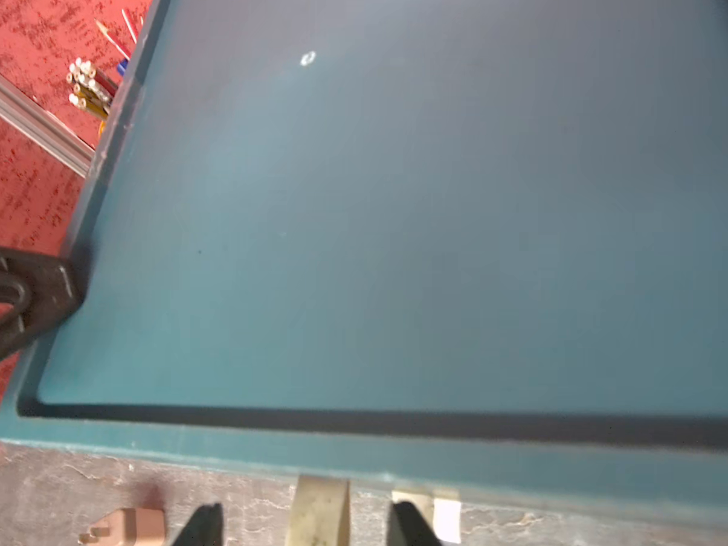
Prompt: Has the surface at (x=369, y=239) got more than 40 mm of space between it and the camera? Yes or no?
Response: Yes.

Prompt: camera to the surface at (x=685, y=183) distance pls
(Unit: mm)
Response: That's 70 mm.

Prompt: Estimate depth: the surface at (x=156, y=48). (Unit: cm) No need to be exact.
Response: 17 cm, roughly.

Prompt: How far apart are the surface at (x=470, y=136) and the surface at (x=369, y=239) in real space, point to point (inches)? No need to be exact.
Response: Just about 1 in.

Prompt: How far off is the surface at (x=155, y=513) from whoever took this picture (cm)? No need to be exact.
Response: 31 cm.

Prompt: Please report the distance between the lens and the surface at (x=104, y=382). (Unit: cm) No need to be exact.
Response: I'd say 9 cm.

